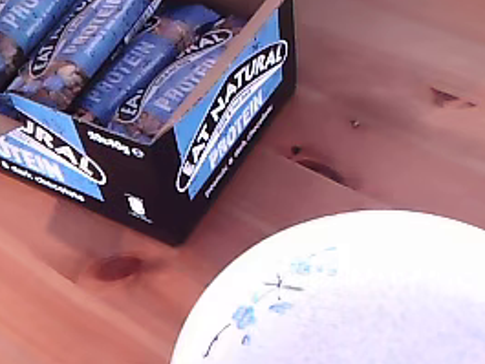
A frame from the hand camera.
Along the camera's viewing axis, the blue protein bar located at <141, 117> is 0.442 metres out.
